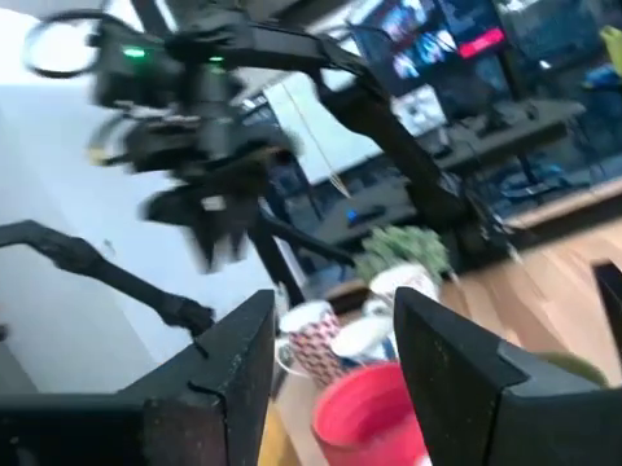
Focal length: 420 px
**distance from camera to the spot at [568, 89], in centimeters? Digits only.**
312.1

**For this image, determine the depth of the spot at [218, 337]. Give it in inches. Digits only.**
3.0

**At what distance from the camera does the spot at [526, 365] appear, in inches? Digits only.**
2.6

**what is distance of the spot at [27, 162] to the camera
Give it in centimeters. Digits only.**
257.0

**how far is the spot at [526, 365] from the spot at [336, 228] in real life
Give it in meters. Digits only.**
1.245

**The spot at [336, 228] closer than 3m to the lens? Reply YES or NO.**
YES

